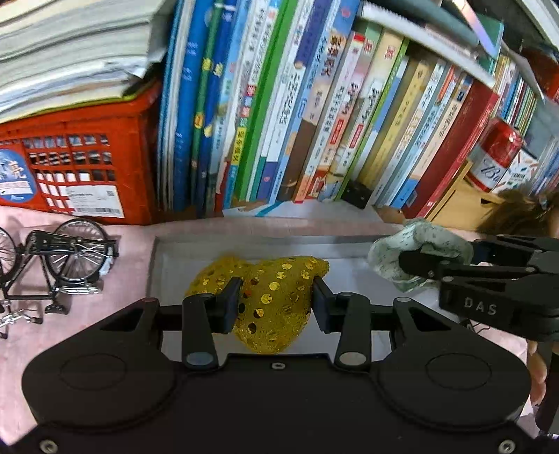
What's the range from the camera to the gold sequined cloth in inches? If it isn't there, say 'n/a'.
5.2 inches
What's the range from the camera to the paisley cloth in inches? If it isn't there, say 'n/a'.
n/a
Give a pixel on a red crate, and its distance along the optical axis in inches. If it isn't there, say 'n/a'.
(80,164), 7.1 inches
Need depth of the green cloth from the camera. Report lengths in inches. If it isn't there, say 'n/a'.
6.9 inches
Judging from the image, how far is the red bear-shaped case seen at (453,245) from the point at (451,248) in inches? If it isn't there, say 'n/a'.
n/a
